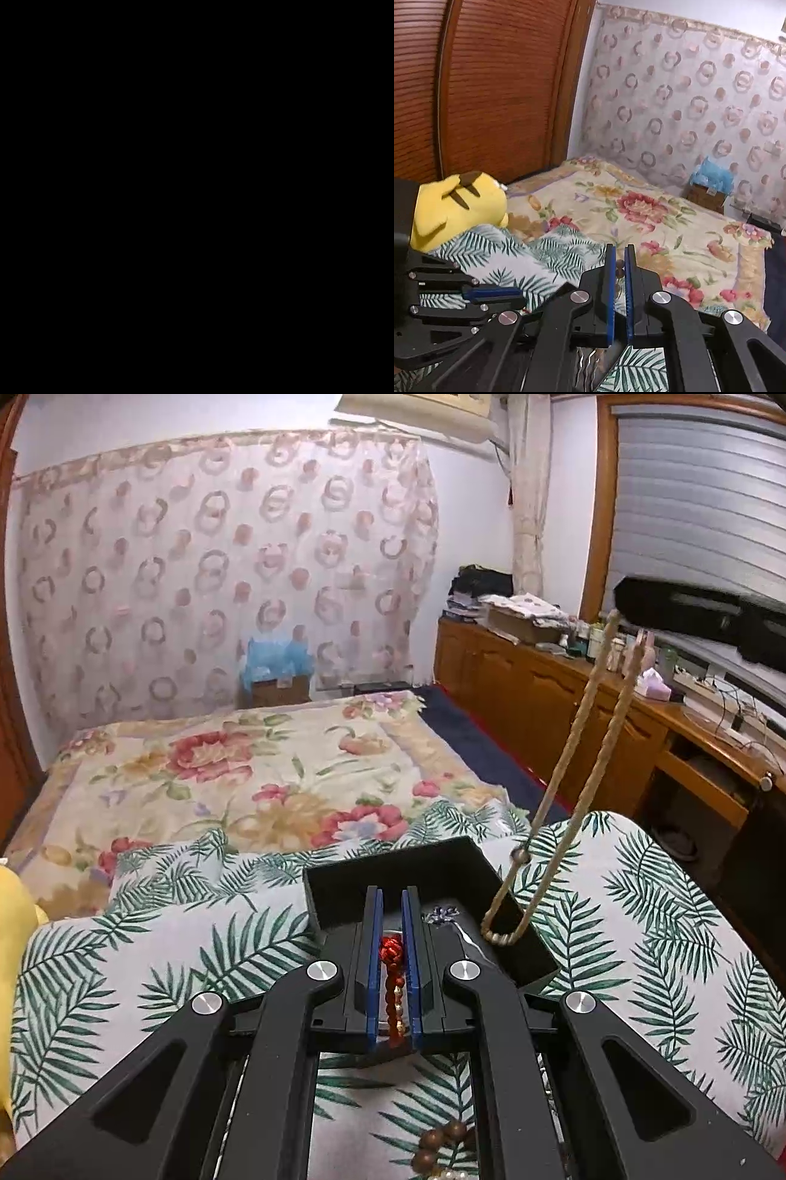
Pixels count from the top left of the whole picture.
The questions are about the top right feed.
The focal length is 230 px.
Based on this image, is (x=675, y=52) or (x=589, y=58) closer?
(x=675, y=52)

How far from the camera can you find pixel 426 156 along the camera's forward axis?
2.489 feet

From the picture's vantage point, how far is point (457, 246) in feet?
1.391

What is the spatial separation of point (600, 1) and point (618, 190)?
1.998 meters

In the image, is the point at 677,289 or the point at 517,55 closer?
the point at 677,289

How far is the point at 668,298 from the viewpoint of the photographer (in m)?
0.074

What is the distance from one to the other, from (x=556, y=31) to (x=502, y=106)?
1.666 ft

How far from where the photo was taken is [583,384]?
0.227 m

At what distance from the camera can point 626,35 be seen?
1.729 meters

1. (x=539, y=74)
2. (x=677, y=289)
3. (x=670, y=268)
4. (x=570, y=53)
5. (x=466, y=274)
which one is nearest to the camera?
(x=466, y=274)

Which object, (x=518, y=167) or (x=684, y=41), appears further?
(x=684, y=41)

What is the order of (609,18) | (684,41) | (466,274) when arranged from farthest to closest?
1. (609,18)
2. (684,41)
3. (466,274)

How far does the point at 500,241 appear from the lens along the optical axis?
1.490ft

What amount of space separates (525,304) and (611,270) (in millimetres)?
146

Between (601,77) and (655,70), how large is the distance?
0.544 metres

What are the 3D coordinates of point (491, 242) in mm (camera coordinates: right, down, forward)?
(-211, 98, 449)

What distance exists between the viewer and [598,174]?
1.394 m

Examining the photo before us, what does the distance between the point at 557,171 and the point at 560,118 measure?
0.367m

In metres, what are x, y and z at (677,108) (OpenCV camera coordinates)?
(0.734, -0.758, 1.766)

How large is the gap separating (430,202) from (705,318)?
2.423 ft

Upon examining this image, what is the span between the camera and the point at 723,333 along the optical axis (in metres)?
0.056

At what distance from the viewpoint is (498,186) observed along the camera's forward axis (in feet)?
2.552

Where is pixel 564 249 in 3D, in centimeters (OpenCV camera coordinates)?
(-9.1, 18.3, 77.3)
